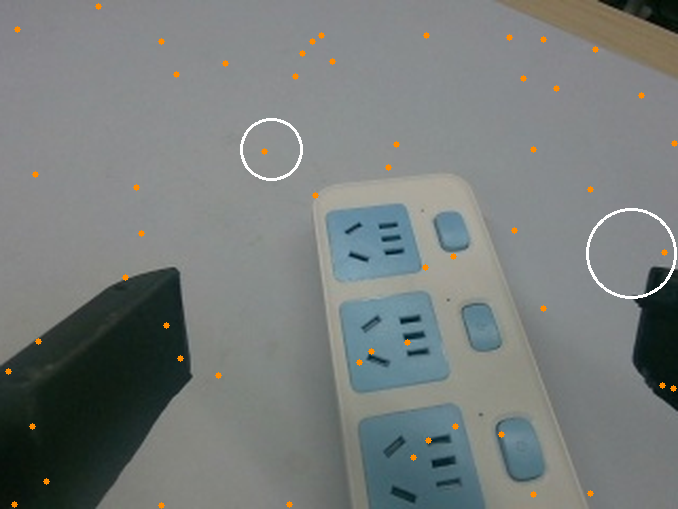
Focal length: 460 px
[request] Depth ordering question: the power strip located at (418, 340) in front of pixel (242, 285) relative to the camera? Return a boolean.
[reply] true
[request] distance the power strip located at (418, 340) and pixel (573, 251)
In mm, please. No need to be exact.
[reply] 105
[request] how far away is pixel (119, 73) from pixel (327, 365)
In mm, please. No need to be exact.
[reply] 225
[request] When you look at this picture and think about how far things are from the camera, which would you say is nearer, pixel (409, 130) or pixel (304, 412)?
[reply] pixel (304, 412)
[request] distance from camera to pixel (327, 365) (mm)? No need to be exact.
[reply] 188
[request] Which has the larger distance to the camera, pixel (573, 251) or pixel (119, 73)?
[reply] pixel (119, 73)
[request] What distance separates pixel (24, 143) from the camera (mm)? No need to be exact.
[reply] 256
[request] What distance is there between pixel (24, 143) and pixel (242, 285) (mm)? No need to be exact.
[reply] 153
